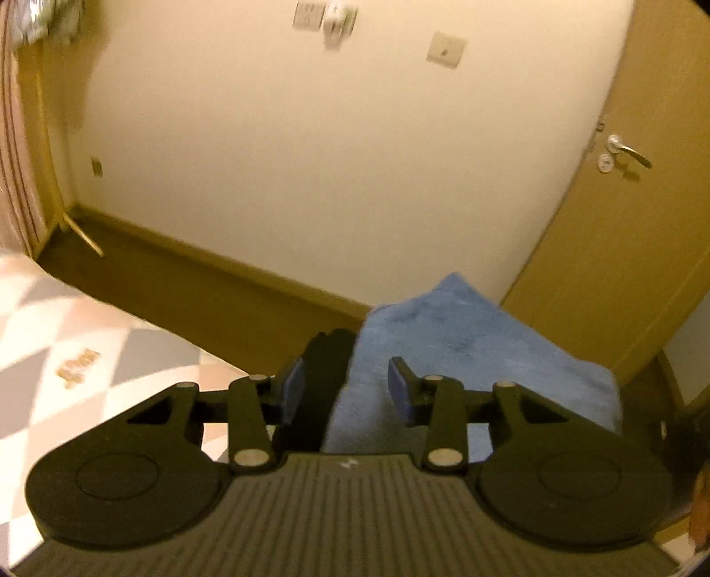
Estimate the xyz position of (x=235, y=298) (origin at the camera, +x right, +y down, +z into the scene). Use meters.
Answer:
(-0.492, 0.073, 1.368)

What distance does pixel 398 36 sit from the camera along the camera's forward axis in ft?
2.477

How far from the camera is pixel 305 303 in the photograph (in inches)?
56.67

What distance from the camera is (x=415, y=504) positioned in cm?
4.7

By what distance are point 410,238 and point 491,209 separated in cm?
31.0

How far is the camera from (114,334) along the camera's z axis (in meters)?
0.406

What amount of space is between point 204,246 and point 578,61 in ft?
5.410

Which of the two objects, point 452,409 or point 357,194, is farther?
point 357,194

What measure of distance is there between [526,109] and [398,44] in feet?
1.408

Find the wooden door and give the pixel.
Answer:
(634, 223)

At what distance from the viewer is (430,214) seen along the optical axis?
1.092 meters

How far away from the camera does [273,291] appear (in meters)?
1.445

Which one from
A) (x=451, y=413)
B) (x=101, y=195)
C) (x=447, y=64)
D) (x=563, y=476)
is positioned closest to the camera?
(x=563, y=476)

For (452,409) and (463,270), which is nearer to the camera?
(452,409)

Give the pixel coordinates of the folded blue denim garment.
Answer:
[479,346]

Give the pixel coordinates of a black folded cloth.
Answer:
(327, 369)

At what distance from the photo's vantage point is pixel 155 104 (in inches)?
40.53

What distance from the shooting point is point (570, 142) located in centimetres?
79.8

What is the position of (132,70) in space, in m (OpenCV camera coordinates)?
(-0.900, -0.876, 0.935)
